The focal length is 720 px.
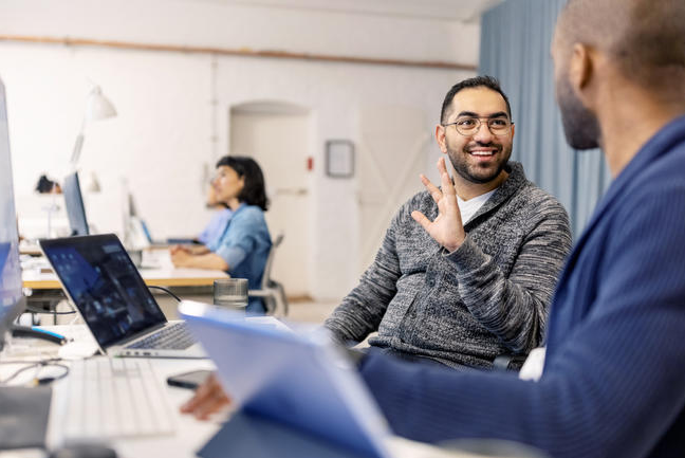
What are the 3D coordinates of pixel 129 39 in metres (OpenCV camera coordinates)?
(-2.24, -1.99, 7.59)

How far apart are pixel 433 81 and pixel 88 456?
8101 millimetres

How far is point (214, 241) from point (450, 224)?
11.9 ft

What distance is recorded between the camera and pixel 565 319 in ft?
3.78

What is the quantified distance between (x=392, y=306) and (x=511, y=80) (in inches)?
234

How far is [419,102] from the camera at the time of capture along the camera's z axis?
8449 millimetres

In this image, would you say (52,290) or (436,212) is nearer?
(436,212)

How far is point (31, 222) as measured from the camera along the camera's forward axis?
4658 millimetres

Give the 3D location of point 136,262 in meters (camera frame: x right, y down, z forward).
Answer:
(-1.08, 0.18, 3.77)

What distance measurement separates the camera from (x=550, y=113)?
6920 mm

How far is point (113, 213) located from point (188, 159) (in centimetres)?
99

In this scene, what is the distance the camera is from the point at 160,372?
1392mm

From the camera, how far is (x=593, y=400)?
872 millimetres

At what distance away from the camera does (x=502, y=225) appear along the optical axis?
2106 mm

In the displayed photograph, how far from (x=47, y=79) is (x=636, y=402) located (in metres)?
7.57

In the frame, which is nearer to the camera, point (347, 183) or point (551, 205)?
point (551, 205)

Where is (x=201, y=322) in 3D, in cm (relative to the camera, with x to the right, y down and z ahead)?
(-16, 10, 81)

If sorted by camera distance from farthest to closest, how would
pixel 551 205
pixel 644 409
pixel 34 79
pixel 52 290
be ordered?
1. pixel 34 79
2. pixel 52 290
3. pixel 551 205
4. pixel 644 409

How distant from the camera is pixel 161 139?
769 centimetres

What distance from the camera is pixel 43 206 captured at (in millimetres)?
4988

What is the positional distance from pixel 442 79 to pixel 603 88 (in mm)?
7641

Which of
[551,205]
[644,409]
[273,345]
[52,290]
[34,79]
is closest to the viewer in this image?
[273,345]
